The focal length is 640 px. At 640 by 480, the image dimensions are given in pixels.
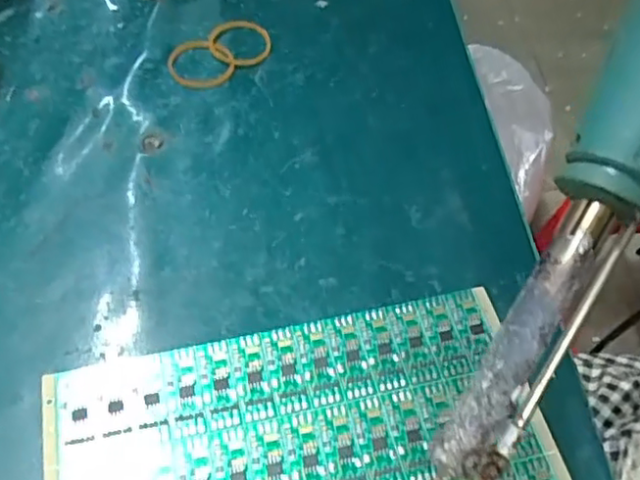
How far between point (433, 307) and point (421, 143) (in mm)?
89

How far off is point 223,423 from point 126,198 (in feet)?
0.350

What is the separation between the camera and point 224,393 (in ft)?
0.725

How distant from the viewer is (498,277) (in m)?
0.256

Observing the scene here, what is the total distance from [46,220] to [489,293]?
18.1 cm

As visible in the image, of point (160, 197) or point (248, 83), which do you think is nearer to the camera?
point (160, 197)

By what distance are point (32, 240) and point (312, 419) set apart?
13.3 cm

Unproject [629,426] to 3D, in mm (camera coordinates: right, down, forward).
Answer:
(156, 94, 325)

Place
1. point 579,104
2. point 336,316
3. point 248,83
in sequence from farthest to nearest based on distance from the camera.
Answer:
1. point 579,104
2. point 248,83
3. point 336,316

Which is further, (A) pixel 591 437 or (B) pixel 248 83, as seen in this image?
(B) pixel 248 83

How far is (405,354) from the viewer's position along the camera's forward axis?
0.234 metres

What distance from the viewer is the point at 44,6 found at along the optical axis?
13.01 inches

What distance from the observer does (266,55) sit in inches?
12.64

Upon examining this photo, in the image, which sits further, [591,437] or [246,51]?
[246,51]

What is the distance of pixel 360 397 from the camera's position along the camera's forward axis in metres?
0.223

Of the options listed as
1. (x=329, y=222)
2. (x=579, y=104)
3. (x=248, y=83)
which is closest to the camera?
(x=329, y=222)

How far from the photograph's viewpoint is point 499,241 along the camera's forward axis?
0.267 m

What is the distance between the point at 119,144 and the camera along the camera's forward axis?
281 mm

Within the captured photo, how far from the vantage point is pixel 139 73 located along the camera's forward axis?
1.013 feet

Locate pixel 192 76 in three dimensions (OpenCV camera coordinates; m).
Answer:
(-0.062, -0.079, 0.309)

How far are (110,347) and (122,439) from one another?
3.5 cm

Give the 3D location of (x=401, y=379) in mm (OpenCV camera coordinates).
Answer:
(29, 50, 228)

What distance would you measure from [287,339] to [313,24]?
0.596 feet
